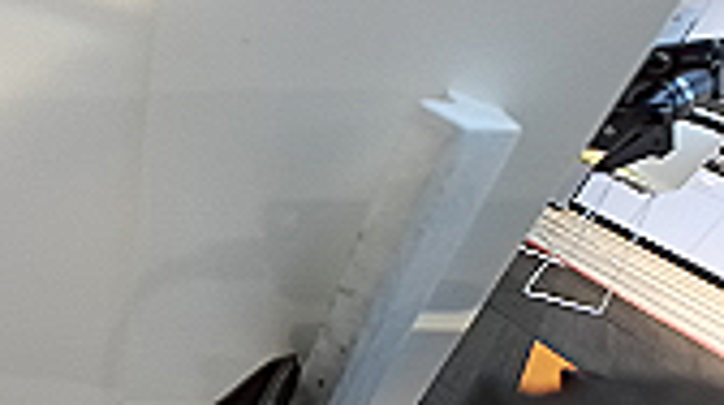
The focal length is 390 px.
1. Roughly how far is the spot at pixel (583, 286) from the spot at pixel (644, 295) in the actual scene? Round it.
Going straight from the spot at pixel (583, 286) to the spot at pixel (644, 295) covers 0.5 metres.
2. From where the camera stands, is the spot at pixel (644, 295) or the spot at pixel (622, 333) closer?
When the spot at pixel (644, 295) and the spot at pixel (622, 333) are compared by distance to the camera, the closer is the spot at pixel (622, 333).
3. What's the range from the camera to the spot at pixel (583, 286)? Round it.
Along the camera's viewing axis, the spot at pixel (583, 286) is 2.5 metres out.
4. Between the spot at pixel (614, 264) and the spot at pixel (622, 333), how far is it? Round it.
The vector from the spot at pixel (622, 333) to the spot at pixel (614, 264) has a length of 0.8 metres.
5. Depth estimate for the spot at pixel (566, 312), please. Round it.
The depth of the spot at pixel (566, 312) is 2.2 metres.
